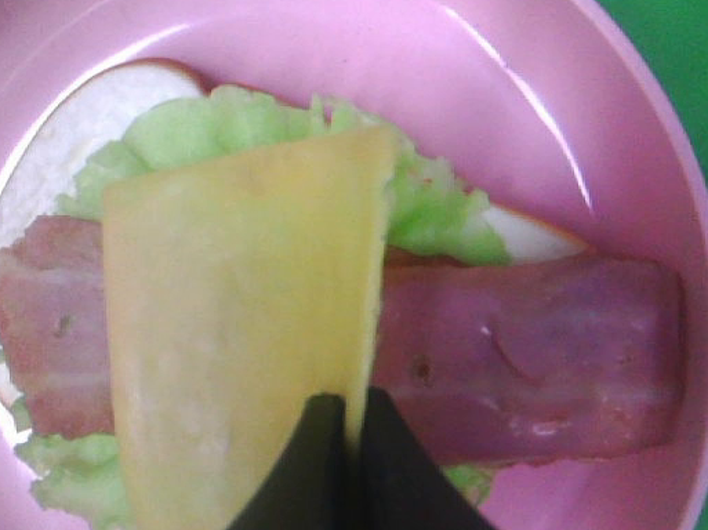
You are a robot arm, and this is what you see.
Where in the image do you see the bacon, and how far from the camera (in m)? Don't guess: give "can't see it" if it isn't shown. (x=529, y=358), 0.149 metres
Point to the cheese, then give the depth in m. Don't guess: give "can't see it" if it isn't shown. (x=240, y=329), 0.130 metres
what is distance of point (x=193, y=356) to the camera Somewhere near 0.134 metres.
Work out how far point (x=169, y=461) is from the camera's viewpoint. The camera is 0.136 metres from point (x=169, y=461).
